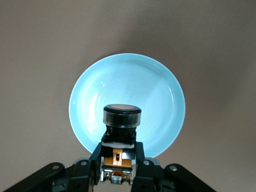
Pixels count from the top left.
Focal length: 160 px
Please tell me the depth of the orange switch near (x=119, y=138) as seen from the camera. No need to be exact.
Approx. 14 centimeters
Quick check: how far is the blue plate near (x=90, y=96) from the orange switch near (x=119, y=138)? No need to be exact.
Approx. 13 centimeters
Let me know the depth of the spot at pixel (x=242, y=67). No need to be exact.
Approx. 26 centimeters
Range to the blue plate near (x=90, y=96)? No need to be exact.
Approx. 25 centimeters
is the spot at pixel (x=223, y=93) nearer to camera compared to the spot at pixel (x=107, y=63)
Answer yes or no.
No
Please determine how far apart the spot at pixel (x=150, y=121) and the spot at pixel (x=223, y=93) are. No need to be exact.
Approx. 14 centimeters
